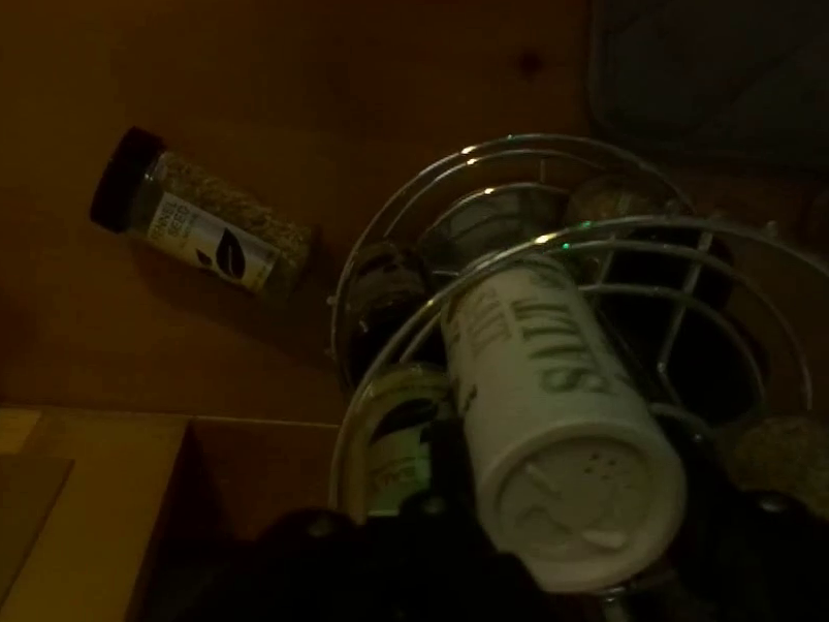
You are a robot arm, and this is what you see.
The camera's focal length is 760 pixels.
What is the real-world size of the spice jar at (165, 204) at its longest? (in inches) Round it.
3 in

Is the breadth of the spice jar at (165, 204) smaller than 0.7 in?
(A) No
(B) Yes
A

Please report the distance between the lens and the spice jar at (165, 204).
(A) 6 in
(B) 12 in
B

